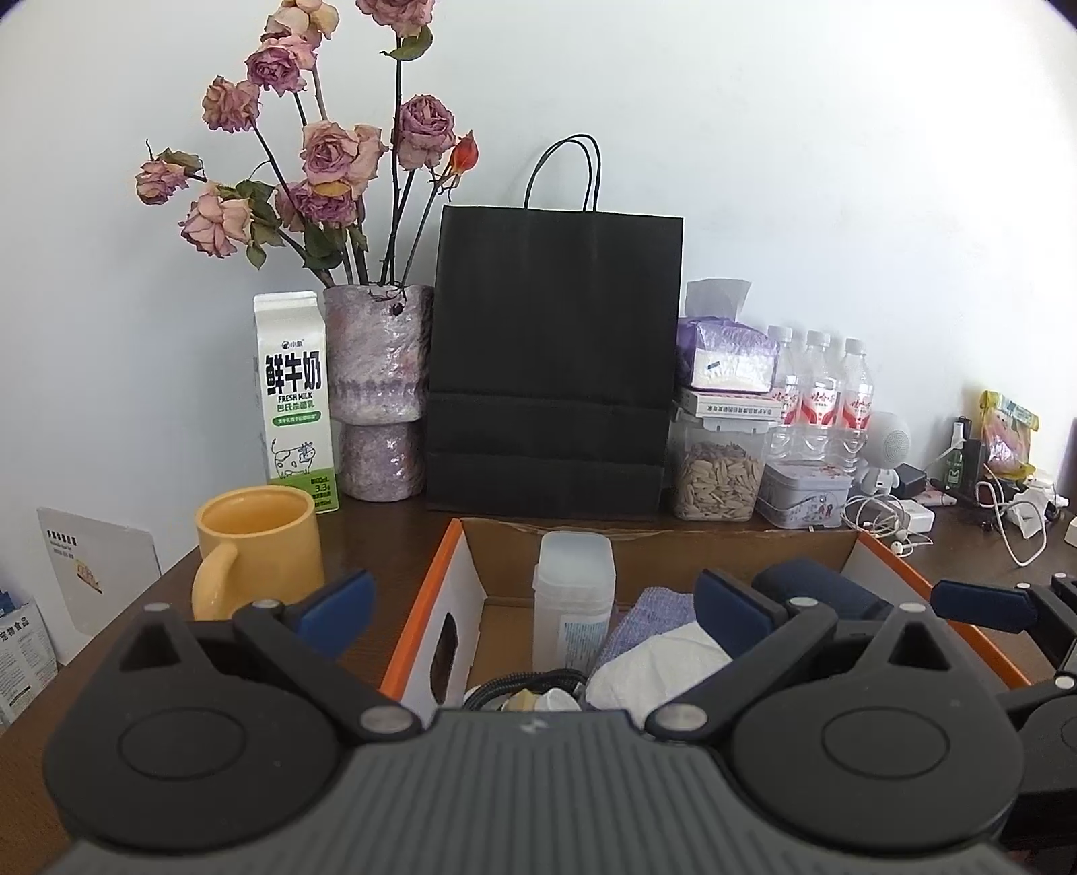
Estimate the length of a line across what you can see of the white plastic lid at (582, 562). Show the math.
Physical size ≈ 4.3 cm
Opposite edges: (539, 556), (614, 567)
Size in the image = √((614 - 539)² + (567 - 556)²) = 76 px
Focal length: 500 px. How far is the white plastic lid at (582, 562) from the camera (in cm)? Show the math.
Distance from the camera = focal length × physical size / size in the image = 500 × 4.3 / 76 = 28.3 cm
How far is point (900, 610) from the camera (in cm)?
7.8
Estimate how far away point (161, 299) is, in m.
0.590
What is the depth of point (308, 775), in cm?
4.5
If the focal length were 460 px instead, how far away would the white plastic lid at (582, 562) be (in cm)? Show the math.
Distance from the camera = focal length × physical size / size in the image = 460 × 4.3 / 76 = 26.0 cm
